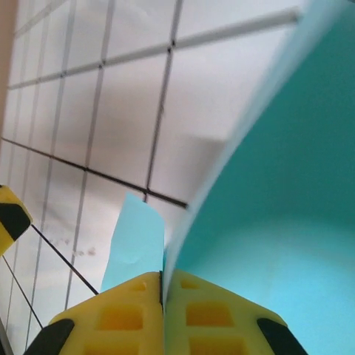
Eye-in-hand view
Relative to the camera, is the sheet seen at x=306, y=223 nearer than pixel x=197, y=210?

Yes.

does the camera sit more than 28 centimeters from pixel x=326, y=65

No.

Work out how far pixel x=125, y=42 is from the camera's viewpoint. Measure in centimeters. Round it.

24 centimeters.

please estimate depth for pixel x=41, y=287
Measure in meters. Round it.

0.35 meters.

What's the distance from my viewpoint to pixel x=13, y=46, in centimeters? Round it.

56 centimeters.

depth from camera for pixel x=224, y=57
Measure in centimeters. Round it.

16 centimeters.

